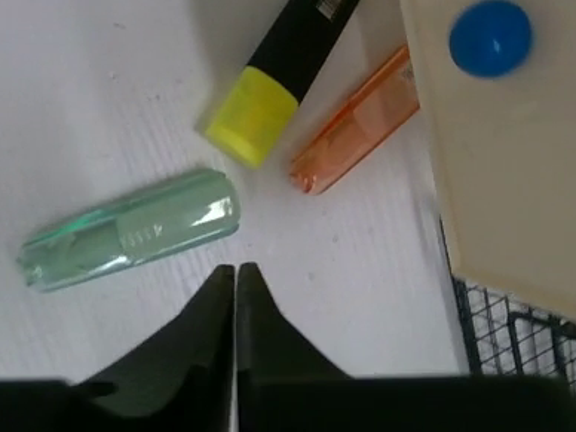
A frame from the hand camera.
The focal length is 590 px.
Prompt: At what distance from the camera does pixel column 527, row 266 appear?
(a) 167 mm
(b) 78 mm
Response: (a)

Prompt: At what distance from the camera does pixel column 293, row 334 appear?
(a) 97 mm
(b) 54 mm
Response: (a)

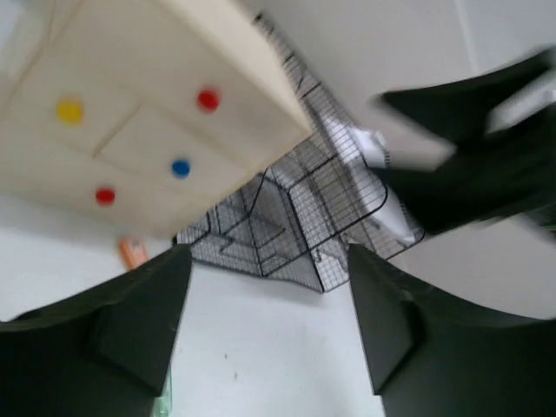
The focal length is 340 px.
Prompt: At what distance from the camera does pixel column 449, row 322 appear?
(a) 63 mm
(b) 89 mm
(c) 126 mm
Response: (a)

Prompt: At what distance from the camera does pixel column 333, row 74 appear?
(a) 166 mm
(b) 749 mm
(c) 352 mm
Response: (b)

